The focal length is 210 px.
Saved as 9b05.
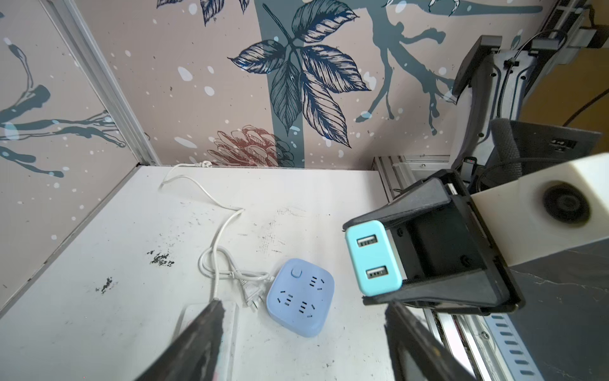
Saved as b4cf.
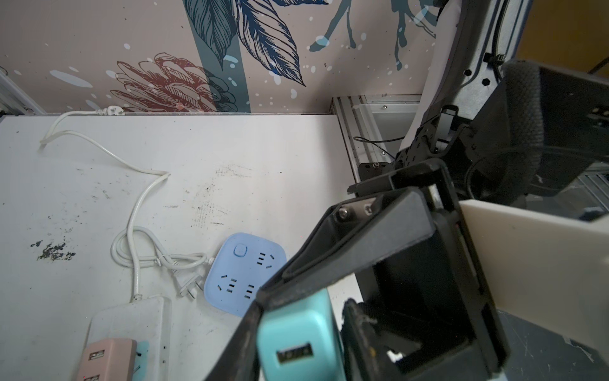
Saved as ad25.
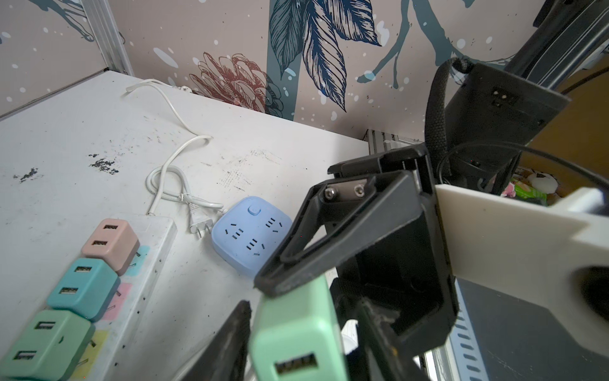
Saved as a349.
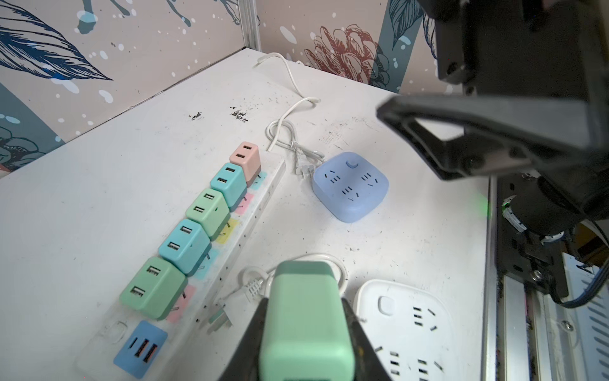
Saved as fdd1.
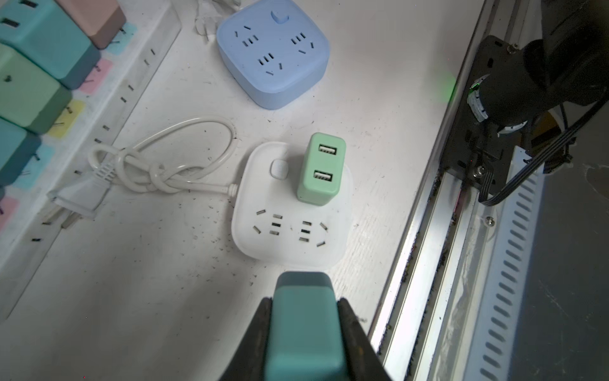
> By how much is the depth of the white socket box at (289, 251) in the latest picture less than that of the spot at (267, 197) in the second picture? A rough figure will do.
0.22 metres
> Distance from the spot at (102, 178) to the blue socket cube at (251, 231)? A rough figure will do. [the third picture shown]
0.27 metres
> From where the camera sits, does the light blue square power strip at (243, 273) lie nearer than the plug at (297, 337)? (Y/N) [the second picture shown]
N
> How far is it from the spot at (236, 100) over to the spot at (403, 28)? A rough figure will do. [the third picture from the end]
0.45 metres
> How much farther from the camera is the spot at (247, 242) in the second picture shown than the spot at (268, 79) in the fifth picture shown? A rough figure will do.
0.11 metres
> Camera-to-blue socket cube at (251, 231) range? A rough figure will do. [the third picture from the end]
0.31 metres
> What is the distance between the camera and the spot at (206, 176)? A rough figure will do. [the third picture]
0.39 metres
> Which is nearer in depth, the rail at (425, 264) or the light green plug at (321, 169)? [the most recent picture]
the light green plug
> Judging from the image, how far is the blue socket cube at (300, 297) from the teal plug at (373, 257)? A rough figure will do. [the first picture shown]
0.25 metres
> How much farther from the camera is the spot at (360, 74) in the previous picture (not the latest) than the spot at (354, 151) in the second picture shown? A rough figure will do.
0.16 metres
